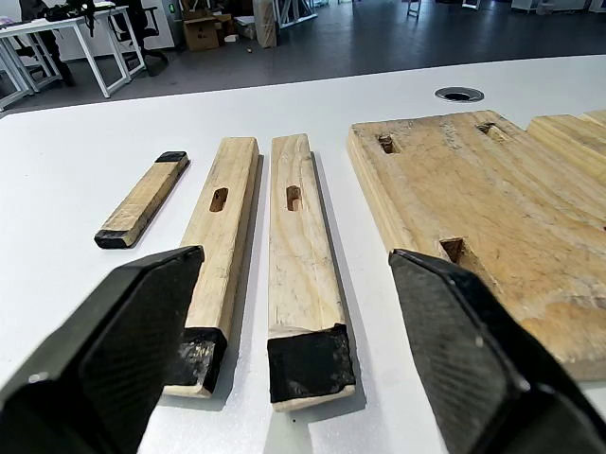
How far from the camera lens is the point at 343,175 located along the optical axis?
0.26 m

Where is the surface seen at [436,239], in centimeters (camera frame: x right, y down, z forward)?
(7.2, -0.1, 15.6)

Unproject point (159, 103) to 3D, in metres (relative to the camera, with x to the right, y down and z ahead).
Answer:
(-0.218, -0.209, 0.433)

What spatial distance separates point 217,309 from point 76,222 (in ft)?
0.60

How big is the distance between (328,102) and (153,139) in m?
0.23

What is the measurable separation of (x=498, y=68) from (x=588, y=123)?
25.6cm

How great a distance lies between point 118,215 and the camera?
0.21 m

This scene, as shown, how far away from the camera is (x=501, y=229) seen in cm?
15.9

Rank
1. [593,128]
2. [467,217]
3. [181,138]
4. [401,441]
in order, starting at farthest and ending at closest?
[181,138] > [593,128] > [467,217] > [401,441]

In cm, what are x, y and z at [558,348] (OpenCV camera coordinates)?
(9.8, 4.1, 11.0)

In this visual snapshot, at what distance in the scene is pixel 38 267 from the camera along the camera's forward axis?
20.0 centimetres

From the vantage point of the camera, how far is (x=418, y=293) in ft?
0.26

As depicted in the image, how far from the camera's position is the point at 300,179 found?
0.22m

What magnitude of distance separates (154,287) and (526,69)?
58.5cm

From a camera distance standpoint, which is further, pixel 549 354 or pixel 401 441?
pixel 401 441

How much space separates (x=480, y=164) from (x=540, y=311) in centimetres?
12.6

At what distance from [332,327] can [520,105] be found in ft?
1.25

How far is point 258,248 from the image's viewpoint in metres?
0.20

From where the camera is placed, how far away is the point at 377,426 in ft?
0.39

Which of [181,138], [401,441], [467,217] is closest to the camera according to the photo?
[401,441]

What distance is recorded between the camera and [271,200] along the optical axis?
203mm

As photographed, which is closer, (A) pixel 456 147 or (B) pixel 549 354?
(B) pixel 549 354

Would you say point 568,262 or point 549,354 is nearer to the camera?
point 549,354
